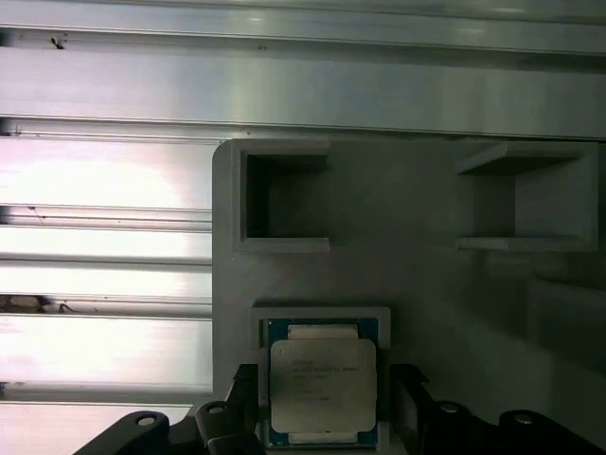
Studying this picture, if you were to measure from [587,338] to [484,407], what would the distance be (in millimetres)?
55

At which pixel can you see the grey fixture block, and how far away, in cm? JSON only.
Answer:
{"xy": [407, 190], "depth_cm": 16.6}

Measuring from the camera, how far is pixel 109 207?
16.9 cm

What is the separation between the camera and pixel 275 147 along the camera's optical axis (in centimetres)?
13.1

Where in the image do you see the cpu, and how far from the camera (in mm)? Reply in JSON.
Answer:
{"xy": [322, 389], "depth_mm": 151}

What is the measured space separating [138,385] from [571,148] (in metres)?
0.200

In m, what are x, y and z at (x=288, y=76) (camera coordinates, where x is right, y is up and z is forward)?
(-0.006, 0.071, 0.170)

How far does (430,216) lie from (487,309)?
4.9 centimetres

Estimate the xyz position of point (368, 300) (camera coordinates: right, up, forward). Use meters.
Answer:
(0.030, -0.030, 0.166)

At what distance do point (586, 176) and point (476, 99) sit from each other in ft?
0.205

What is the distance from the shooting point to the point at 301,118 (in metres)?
0.170

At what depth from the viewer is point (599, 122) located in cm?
17.3

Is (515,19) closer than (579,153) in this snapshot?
No

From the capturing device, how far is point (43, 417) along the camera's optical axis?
17.0 centimetres

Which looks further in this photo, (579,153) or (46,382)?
(46,382)

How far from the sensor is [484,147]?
166 mm

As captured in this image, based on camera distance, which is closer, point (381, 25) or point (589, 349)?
point (589, 349)

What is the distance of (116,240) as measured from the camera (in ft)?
0.557

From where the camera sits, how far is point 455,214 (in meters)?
0.166
